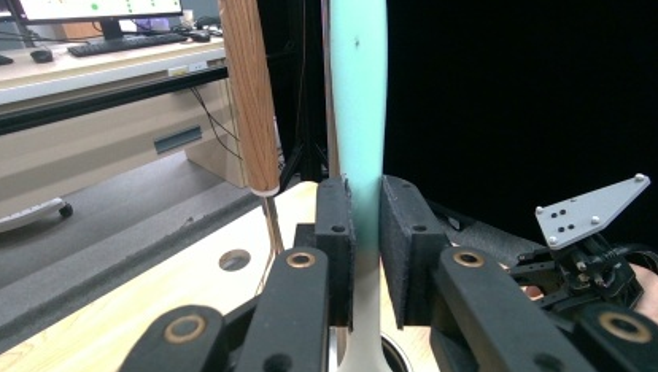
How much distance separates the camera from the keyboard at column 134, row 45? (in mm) 1404 mm
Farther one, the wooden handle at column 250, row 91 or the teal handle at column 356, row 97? the wooden handle
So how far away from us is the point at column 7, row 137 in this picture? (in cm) 105.4 cm
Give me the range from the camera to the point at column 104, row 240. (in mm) 1482 mm
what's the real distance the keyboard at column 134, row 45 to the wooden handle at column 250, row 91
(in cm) 155.8 cm
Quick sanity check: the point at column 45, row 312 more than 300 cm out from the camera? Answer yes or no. no
